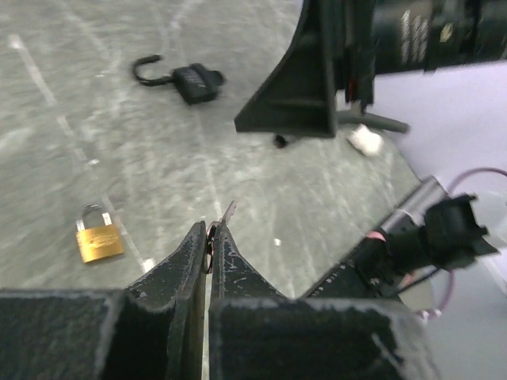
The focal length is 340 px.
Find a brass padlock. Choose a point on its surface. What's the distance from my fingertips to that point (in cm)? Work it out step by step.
Where the fingertips would meet: pixel (213, 232), depth ≈ 14.9 cm
Brass padlock: pixel (98, 239), depth ≈ 32.4 cm
Ahead = object depth − fingertip depth = 32.4 − 14.9 = 17.5 cm
Right of the fingertips ≈ -11.6 cm
Down from the fingertips ≈ 2.7 cm
Total distance = √(ahead² + right² + down²) = √(17.5² + (-11.6)² + 2.7²) = 21.2 cm
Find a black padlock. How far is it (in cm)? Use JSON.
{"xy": [196, 81], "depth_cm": 45.8}
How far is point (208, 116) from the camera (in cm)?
47.9
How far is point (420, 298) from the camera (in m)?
0.543
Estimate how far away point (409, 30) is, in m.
0.207
